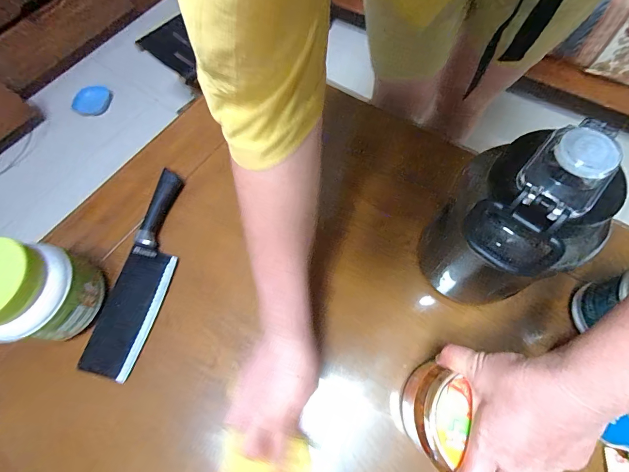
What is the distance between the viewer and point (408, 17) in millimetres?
406

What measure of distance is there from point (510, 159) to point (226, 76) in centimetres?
23.2

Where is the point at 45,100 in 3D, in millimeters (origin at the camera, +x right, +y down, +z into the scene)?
(-1154, -582, 1363)

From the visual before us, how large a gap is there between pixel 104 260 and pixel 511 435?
509 mm

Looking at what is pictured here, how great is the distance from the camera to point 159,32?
100.7cm

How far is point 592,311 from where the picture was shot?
0.347 m

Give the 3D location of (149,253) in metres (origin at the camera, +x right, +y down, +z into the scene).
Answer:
(-0.237, 0.025, 0.454)

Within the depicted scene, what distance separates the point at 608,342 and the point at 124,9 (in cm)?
204.4

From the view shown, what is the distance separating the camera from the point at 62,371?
0.398 meters

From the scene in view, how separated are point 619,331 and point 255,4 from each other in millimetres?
276

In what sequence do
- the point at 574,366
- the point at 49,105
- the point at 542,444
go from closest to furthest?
the point at 574,366
the point at 542,444
the point at 49,105

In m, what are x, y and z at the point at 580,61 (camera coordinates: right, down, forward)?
(0.748, -0.492, 0.893)

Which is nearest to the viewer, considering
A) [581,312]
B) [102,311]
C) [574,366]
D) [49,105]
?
[574,366]

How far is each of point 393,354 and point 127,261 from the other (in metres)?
0.381

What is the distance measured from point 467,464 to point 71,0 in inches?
71.46

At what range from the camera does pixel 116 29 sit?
5.018 ft

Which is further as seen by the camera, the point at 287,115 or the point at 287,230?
the point at 287,230

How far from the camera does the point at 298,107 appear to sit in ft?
0.799

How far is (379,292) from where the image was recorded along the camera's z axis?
420 mm

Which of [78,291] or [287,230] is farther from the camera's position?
[78,291]

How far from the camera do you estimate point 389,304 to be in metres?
0.415

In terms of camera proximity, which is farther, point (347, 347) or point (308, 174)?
point (347, 347)

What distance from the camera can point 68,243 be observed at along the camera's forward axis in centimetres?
46.9
